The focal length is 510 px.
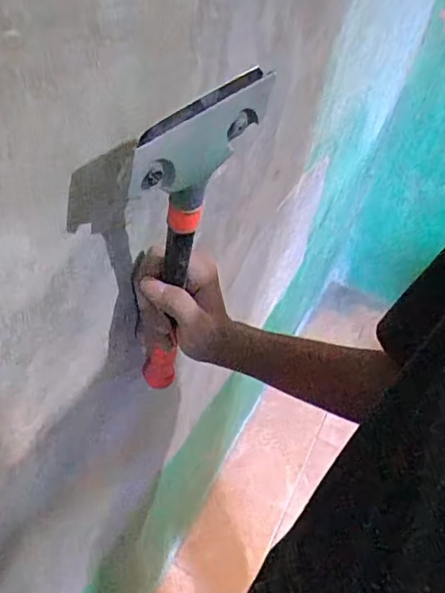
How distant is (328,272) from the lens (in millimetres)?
2079

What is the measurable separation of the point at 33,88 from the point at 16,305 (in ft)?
0.377

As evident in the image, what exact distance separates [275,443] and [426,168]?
3.365 feet

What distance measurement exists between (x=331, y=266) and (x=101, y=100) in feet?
6.102

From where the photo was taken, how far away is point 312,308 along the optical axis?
2179mm

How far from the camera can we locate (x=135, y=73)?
12.04 inches

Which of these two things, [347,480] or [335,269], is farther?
[335,269]

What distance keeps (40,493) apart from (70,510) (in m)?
0.110

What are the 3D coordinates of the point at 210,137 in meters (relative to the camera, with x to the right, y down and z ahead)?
(-0.007, -0.089, 0.295)

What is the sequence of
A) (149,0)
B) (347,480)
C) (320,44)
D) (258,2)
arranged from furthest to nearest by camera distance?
1. (347,480)
2. (320,44)
3. (258,2)
4. (149,0)

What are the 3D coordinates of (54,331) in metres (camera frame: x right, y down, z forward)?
(-0.110, 0.023, 0.327)

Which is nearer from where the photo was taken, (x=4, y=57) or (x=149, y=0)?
(x=4, y=57)

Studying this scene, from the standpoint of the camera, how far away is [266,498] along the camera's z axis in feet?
5.251

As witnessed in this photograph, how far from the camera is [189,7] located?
0.326 metres

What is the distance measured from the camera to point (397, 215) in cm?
195.4

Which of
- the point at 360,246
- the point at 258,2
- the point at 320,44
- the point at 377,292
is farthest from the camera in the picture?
the point at 377,292

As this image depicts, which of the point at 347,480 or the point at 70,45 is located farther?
the point at 347,480

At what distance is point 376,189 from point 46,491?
1647 mm

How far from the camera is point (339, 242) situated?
1.997 m

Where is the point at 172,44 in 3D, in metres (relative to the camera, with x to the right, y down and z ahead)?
(-0.032, -0.156, 0.326)

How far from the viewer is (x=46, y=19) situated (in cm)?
22.6

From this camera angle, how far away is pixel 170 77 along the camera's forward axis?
34.5 centimetres

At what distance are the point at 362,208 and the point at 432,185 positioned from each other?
23.5 cm
